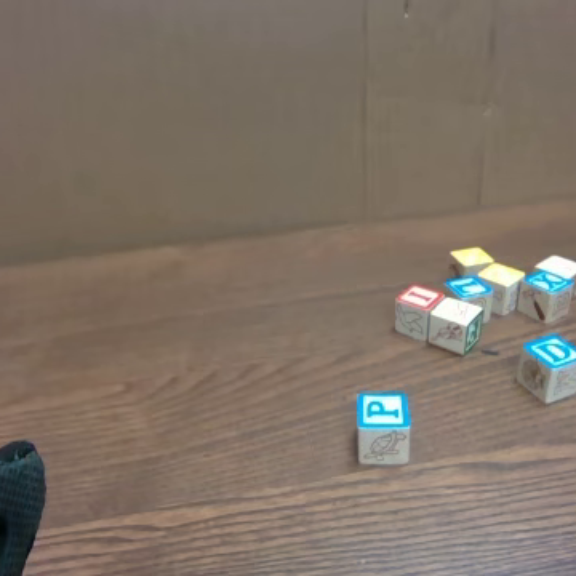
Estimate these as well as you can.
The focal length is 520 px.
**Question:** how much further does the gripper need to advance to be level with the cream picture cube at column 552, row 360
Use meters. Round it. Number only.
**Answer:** 0.21

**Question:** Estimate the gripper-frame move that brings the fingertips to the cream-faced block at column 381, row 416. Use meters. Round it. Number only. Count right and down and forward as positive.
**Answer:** 0.04, 0.13, 0.17

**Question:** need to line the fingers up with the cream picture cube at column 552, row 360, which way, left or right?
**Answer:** right

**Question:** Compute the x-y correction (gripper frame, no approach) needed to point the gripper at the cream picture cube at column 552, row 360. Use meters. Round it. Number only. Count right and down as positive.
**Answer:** 0.16, 0.12

